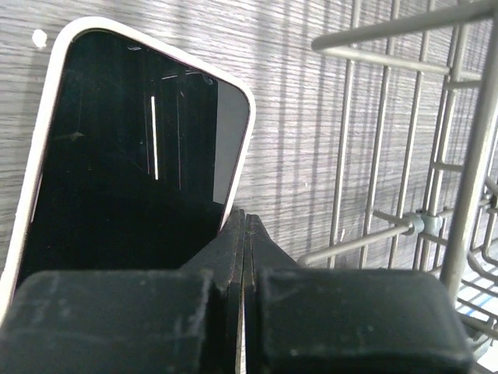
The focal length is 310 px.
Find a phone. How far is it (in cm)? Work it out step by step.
Location: (144, 126)
Opposite edges: (27, 164), (230, 209)
Size in the image = √((230 − 27)² + (209 − 164)²) = 208 px
True size ≈ 7.9 cm
Depth = focal length × true size ÷ size in the image = 310 × 7.9 ÷ 208 = 11.8 cm
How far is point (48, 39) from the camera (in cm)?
9.7
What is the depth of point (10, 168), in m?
0.10
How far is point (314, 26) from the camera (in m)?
0.15
